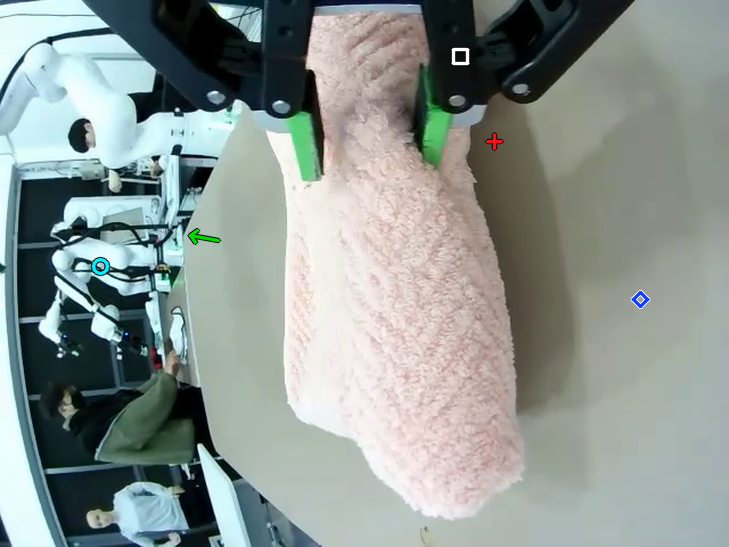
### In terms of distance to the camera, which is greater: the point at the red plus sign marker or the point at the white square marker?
The point at the red plus sign marker.

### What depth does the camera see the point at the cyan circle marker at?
Around 182.7 centimetres.

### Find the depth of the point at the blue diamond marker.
Around 13.9 centimetres.

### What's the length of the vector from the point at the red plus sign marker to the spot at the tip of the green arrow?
Around 93.9 centimetres.

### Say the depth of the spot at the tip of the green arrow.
Around 98.6 centimetres.

